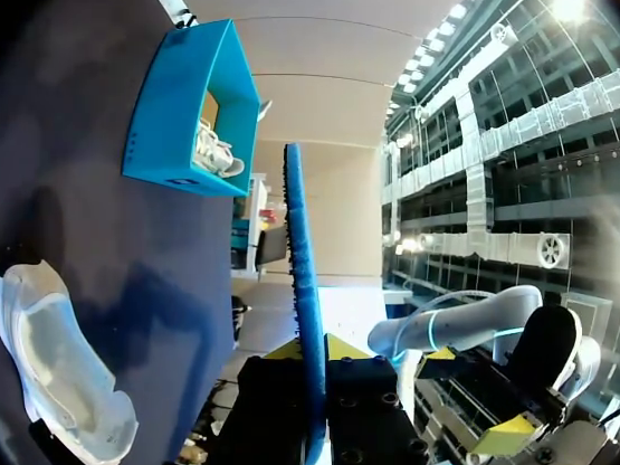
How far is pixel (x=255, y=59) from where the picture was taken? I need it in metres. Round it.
1.74 m

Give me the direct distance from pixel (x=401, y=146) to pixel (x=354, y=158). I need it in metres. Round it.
5.32 m

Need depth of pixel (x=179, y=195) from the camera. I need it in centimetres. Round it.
49 cm

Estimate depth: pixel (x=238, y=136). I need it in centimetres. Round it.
64 cm

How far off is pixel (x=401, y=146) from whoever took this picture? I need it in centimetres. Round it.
695 cm

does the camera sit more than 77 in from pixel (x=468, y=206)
yes

